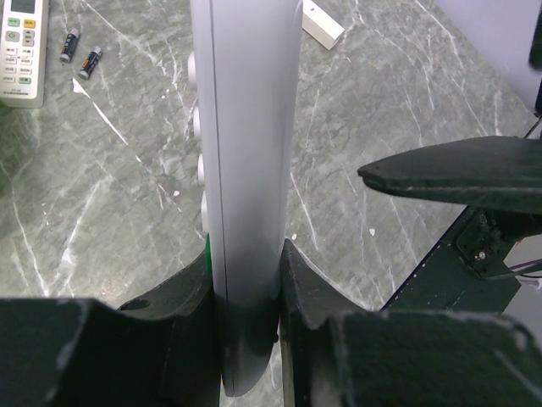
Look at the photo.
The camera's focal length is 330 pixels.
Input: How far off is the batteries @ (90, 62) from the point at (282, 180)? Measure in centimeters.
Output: 38.8 centimeters.
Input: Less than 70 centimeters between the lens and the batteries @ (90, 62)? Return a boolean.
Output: True
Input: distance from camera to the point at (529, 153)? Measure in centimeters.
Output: 9.4 centimeters.
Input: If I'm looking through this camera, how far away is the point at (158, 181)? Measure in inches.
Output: 14.3 inches.
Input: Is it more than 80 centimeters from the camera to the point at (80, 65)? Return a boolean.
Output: False
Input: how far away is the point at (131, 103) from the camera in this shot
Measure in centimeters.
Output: 38.0 centimeters.
